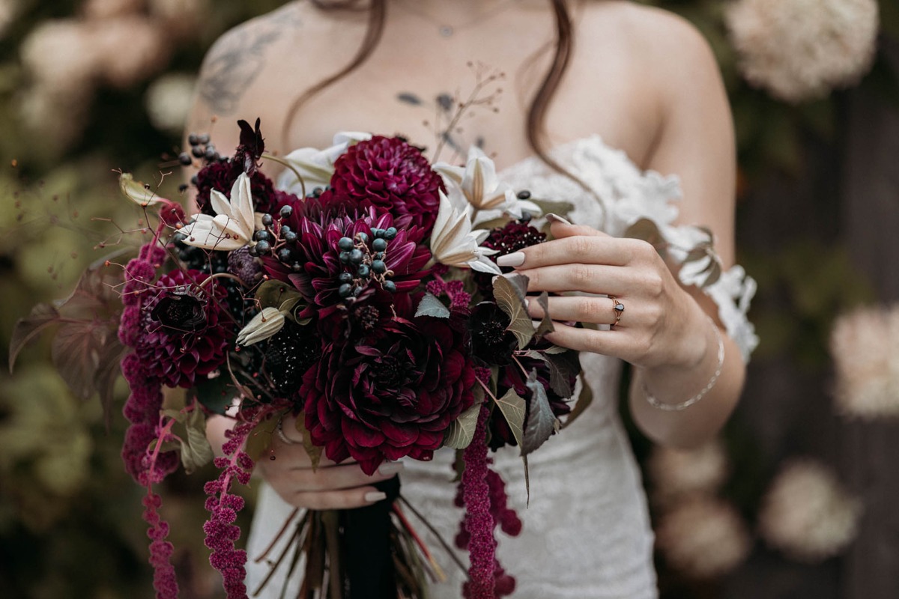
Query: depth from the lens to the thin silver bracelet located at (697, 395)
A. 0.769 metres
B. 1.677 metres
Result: A
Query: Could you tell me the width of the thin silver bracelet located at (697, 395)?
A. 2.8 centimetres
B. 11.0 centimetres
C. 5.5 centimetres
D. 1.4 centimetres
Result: C
